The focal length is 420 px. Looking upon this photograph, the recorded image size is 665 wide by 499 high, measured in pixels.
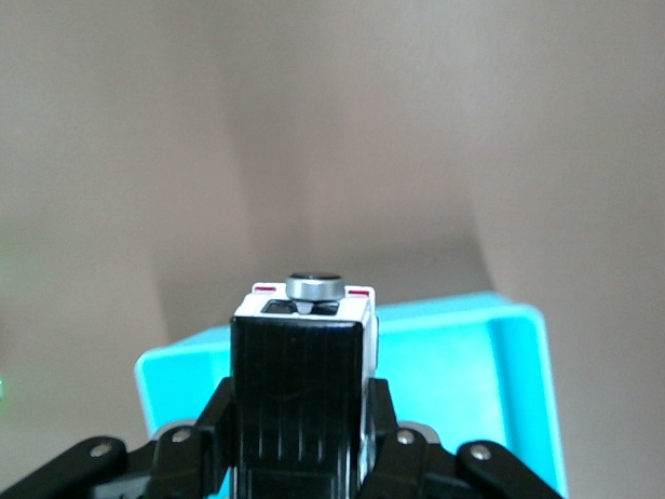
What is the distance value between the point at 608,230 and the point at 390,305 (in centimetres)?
18.0

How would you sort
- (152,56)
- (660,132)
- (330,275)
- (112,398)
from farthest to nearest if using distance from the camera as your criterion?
1. (112,398)
2. (152,56)
3. (660,132)
4. (330,275)

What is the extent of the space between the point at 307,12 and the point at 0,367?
1.513 ft

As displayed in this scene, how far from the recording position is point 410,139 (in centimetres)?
33.8

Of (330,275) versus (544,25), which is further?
(544,25)

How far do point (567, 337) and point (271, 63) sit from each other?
33.3 centimetres

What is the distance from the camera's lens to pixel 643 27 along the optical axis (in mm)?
303

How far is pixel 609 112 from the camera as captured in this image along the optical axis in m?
0.313

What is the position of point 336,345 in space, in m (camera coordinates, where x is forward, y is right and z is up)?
(0.118, 0.001, -0.027)

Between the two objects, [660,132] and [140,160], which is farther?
[140,160]

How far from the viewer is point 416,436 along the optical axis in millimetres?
115

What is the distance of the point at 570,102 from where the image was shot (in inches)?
12.44

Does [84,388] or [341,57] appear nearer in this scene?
[341,57]

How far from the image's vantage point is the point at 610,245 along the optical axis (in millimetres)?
323

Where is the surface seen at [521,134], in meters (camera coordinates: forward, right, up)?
(0.324, 0.148, 0.090)

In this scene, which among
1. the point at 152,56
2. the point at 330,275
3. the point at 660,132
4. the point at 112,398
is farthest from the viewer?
the point at 112,398

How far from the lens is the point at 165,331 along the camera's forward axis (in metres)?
0.393

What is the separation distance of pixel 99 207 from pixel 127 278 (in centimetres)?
7.1

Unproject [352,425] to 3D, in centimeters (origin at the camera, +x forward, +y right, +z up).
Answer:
(11.9, 0.6, -5.0)

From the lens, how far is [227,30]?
353mm

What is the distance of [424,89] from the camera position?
0.332 metres

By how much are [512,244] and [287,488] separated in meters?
0.276

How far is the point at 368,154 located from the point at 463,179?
0.079 metres
